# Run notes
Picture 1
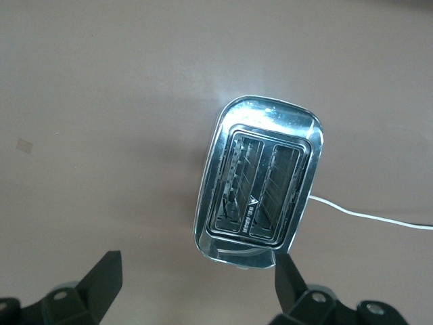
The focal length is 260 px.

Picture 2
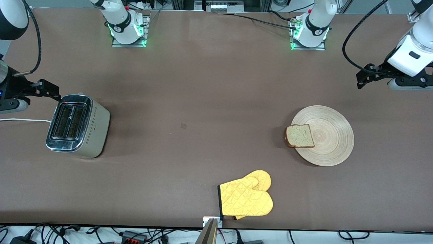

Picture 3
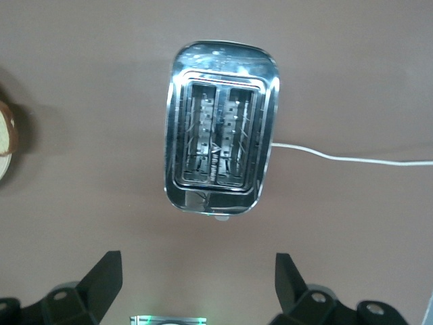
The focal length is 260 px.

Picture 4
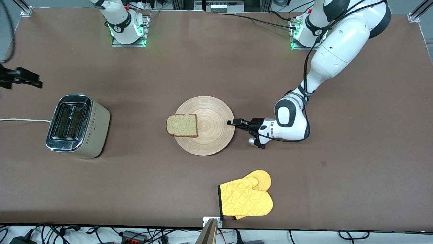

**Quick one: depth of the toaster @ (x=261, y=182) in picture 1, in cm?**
37.1 cm

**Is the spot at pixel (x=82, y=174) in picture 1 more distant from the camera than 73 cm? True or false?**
False

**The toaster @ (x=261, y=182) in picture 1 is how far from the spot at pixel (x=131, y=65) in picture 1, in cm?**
34.6 cm

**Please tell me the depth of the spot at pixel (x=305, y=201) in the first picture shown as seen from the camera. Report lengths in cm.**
38.2 cm

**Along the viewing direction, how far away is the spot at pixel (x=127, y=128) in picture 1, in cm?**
53.2 cm

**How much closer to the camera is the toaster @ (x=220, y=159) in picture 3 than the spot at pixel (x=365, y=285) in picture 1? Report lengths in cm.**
22.5 cm

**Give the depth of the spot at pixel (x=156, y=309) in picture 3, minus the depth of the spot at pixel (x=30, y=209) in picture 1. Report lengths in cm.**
11.1 cm

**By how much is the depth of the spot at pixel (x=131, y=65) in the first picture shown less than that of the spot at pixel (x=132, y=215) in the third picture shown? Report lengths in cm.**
9.0 cm

